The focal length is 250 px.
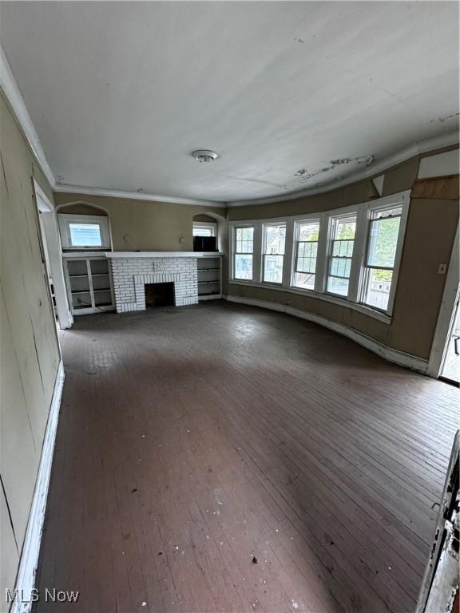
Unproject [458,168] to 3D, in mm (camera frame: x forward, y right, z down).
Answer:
(2707, 2480, -1493)

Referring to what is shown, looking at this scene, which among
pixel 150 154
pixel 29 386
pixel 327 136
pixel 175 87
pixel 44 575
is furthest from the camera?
pixel 150 154

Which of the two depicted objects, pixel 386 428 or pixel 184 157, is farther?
pixel 184 157

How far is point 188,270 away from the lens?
692cm

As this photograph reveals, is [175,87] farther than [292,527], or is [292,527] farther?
[175,87]

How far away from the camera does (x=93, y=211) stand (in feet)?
19.2

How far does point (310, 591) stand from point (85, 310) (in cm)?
628

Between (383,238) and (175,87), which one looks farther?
(383,238)

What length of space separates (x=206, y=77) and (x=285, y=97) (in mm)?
687

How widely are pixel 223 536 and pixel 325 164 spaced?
14.3 feet

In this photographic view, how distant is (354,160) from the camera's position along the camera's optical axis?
11.6ft

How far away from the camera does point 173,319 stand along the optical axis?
5.61 meters

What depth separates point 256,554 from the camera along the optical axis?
4.30ft

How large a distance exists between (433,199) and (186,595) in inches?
161

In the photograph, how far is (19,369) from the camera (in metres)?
1.46

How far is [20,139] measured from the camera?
2.20 m

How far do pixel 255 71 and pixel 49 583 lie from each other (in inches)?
127

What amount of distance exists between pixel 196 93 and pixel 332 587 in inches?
130

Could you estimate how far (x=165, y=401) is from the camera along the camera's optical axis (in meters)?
2.64

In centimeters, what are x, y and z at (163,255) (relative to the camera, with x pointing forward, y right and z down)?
(638, -170, -132)

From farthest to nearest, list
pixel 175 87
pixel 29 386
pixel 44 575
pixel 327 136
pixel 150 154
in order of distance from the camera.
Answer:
pixel 150 154 > pixel 327 136 > pixel 175 87 > pixel 29 386 > pixel 44 575

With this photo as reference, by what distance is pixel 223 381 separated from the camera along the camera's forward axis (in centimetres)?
303

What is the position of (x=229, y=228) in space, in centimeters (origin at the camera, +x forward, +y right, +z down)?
(714, -1, -223)
